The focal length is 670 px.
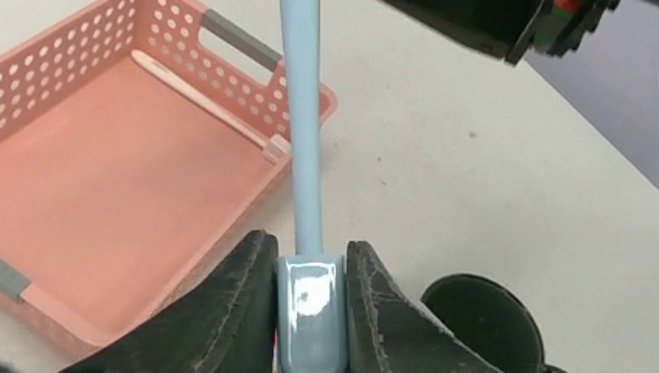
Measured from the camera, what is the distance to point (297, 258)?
130mm

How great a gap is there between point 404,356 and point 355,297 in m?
0.026

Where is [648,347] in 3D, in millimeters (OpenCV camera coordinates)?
(304, 153, 637)

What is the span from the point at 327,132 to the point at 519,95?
0.935 ft

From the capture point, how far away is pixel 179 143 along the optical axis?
59.4 cm

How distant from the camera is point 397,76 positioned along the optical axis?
2.484 feet

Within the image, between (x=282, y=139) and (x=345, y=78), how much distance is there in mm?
152

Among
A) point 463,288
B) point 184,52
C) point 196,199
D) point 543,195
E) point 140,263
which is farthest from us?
point 543,195

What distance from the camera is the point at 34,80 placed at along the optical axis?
53.0 cm

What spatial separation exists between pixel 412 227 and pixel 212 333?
54.7 centimetres

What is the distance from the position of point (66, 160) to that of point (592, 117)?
0.640m

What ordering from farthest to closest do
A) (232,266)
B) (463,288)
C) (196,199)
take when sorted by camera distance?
(196,199) > (463,288) > (232,266)

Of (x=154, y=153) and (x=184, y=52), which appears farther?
(x=184, y=52)

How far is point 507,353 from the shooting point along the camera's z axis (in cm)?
44.3

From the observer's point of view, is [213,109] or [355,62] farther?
[355,62]

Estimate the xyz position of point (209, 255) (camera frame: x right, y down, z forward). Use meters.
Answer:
(-0.084, 0.048, 0.472)

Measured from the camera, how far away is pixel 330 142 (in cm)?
66.2

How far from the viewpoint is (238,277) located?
114 millimetres

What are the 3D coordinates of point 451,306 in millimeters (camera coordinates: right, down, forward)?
(84, 82, 462)

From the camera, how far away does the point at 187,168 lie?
581 millimetres

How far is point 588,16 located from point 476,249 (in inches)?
17.95

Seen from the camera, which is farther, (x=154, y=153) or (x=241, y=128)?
(x=241, y=128)

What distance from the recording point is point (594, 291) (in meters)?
0.658
